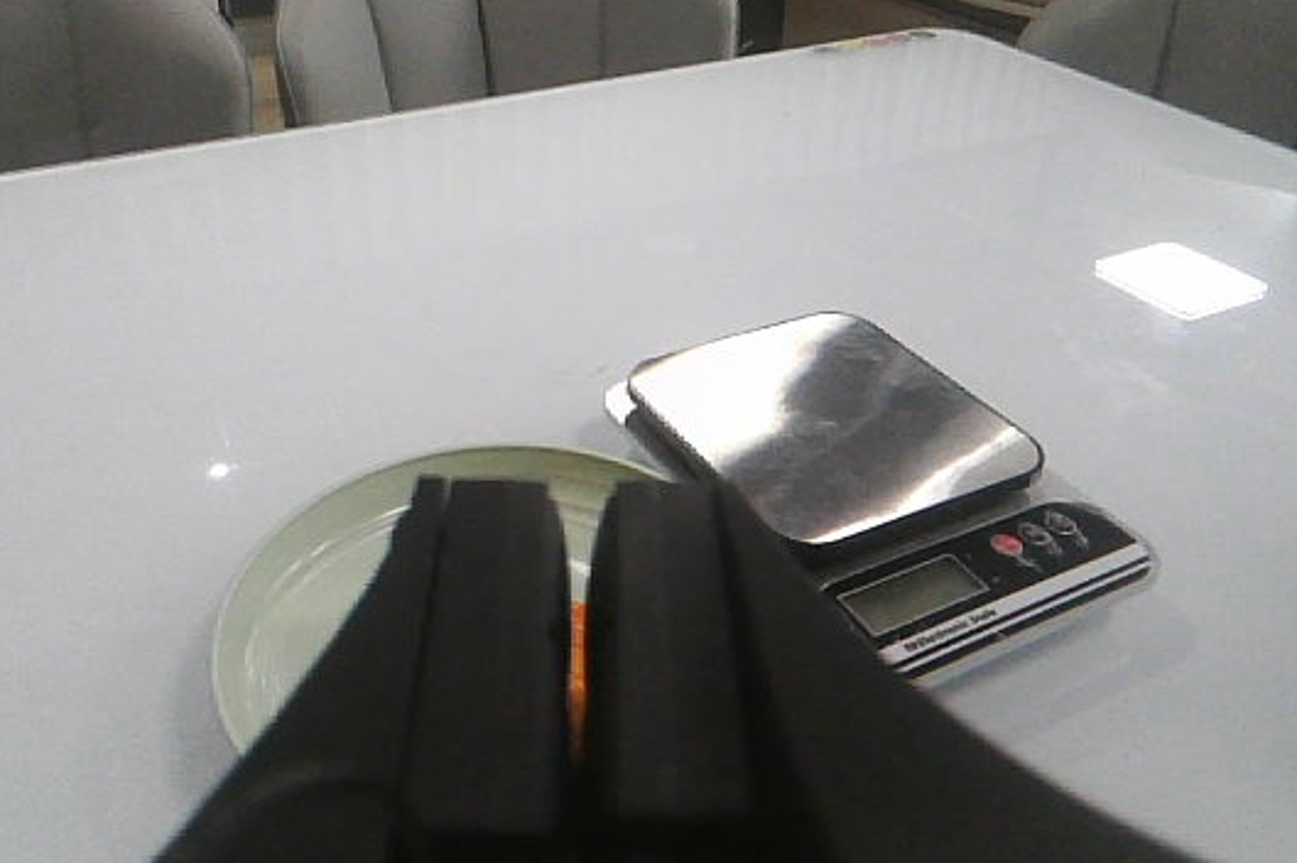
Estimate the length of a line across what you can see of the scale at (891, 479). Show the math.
Real span ≈ 19.3 cm
Edges: (722, 339), (1050, 631)
Span in pixels = √((1050 − 722)² + (631 − 339)²) = 439 px
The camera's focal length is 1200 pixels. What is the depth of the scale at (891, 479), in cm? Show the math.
Distance = focal length × real span ÷ span in pixels = 1200 × 19.3 ÷ 439 = 52.8 cm
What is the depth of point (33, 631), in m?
0.452
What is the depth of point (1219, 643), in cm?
45.9
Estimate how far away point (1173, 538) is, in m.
0.512
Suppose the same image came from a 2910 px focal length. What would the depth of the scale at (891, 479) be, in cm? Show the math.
Distance = focal length × real span ÷ span in pixels = 2910 × 19.3 ÷ 439 = 127.9 cm
